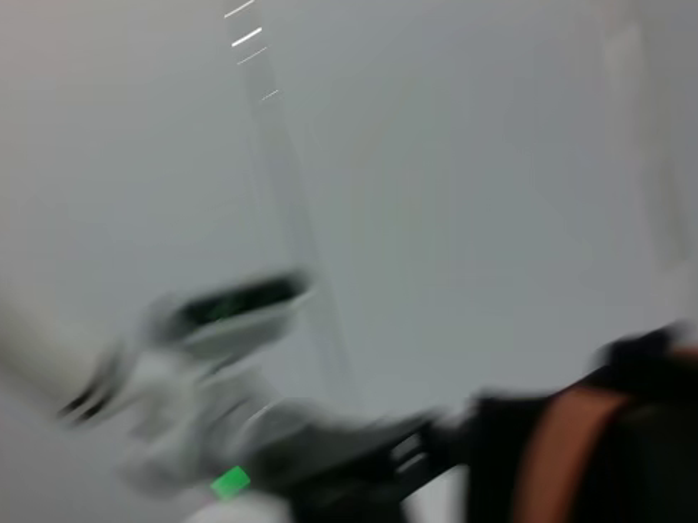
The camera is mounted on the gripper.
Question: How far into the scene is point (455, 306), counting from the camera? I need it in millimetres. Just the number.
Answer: 942

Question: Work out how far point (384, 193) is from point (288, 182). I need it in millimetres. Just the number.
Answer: 103

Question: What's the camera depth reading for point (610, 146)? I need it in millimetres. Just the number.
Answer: 947

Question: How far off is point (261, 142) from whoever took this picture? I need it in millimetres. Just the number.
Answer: 894

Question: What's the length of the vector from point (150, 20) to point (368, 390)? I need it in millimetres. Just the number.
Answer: 444

